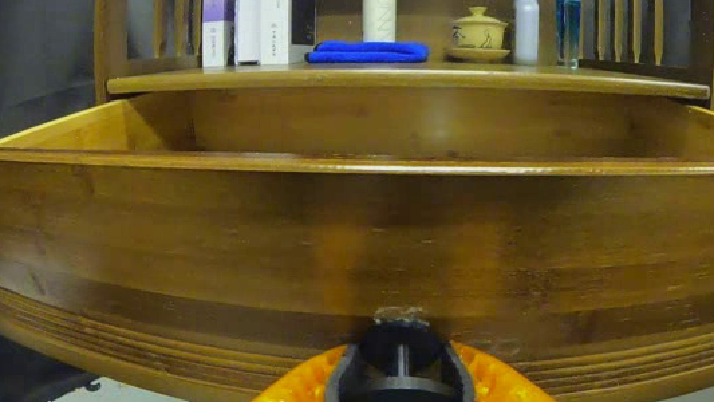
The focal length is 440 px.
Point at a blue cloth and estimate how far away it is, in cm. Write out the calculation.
Position in the image: (338, 51)
Opposite edges: (312, 51), (427, 51)
Apparent span = 427 − 312 = 115 px
Actual span ≈ 13.8 cm
Depth = focal length × actual span / apparent span = 440 × 13.8 / 115 = 52.8 cm
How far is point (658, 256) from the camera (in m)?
0.140
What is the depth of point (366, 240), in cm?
13.9
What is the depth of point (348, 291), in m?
0.145
